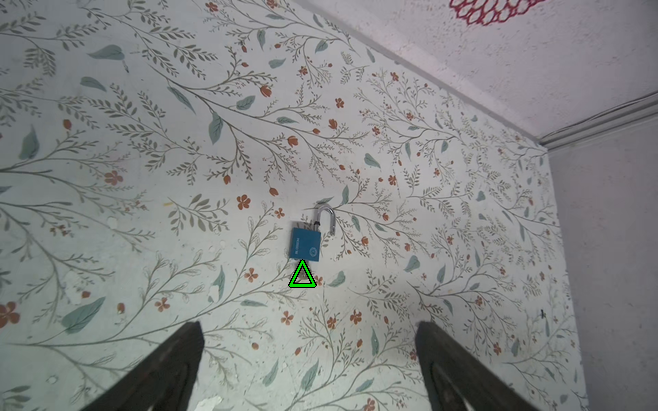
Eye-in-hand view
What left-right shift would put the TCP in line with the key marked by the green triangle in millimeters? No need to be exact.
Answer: 6 millimetres to the left
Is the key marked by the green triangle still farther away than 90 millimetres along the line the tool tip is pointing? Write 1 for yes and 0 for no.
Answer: 1
